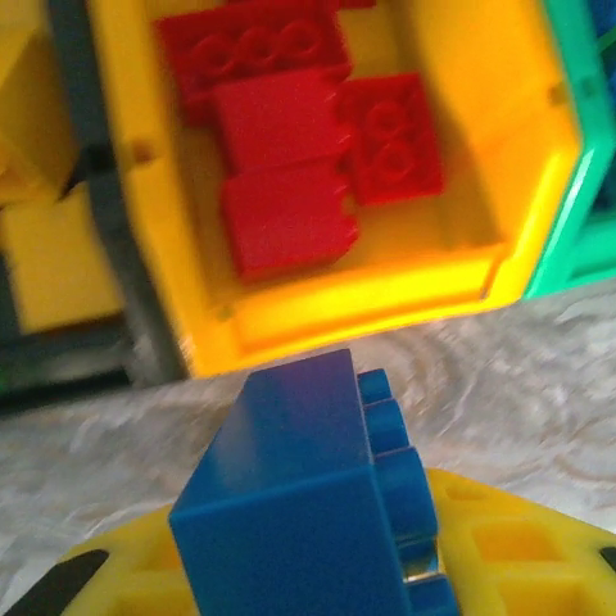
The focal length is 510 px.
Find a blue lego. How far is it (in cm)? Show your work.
Pixel: (303, 512)
Edge pixels: (174, 536), (425, 476)
Apparent size = √((425 - 174)² + (536 - 476)²) = 258 px
Physical size ≈ 2.9 cm
Distance = focal length · physical size / apparent size = 510 · 2.9 / 258 = 5.7 cm
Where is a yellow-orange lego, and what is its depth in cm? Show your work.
Pixel: (63, 285)
Edge pixels: (39, 203), (74, 324)
Apparent size = √((74 - 39)² + (324 - 203)²) = 126 px
Physical size ≈ 3.9 cm
Distance = focal length · physical size / apparent size = 510 · 3.9 / 126 = 15.8 cm
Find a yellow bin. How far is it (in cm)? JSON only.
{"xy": [454, 253], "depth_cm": 16.8}
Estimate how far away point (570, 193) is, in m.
0.153
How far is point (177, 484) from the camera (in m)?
0.188
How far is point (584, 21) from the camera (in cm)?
14.5
